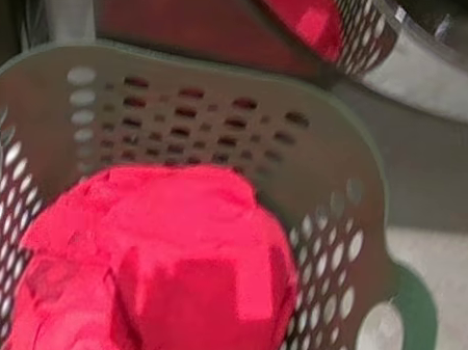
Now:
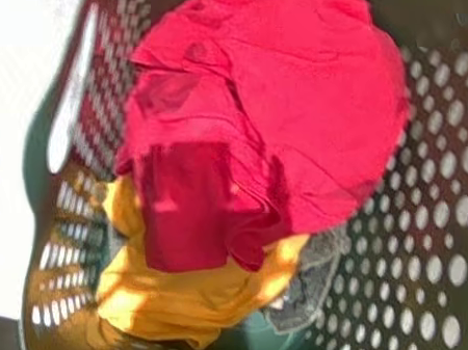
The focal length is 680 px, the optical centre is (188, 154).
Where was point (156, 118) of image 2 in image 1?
[39, 308]
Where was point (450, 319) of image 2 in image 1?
out of view
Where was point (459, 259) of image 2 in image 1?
out of view
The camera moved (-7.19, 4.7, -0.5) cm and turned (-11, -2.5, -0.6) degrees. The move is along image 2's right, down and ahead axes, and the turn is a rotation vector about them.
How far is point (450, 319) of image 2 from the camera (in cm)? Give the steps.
In image 1: out of view, so can't triangulate
Estimated depth ≈ 43.4 cm
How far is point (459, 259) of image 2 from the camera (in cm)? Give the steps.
In image 1: out of view, so can't triangulate
Estimated depth ≈ 43.7 cm
